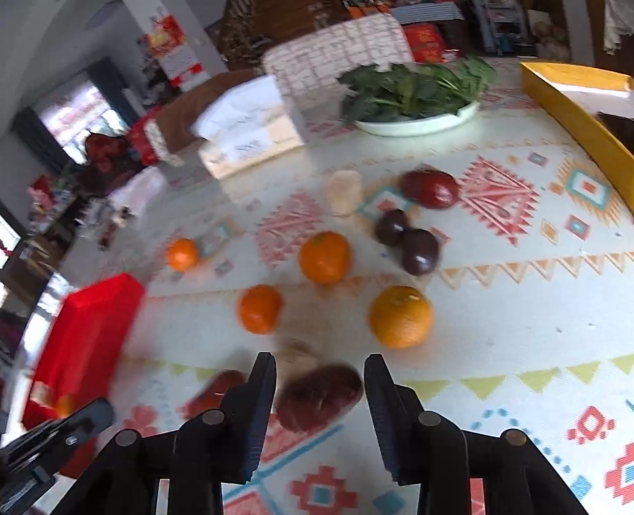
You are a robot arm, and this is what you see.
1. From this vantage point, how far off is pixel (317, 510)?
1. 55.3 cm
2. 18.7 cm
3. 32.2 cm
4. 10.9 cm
4
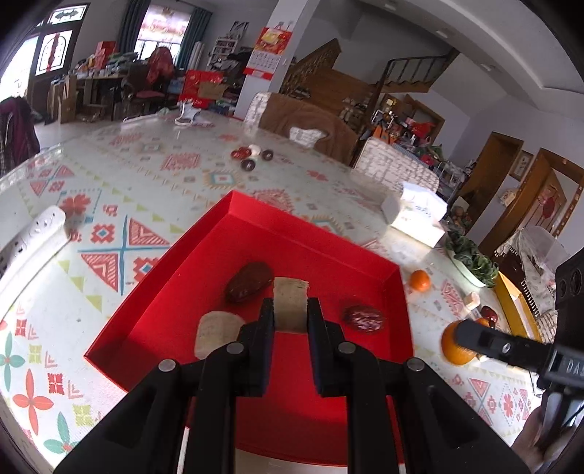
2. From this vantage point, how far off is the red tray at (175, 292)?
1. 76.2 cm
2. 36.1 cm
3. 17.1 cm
3
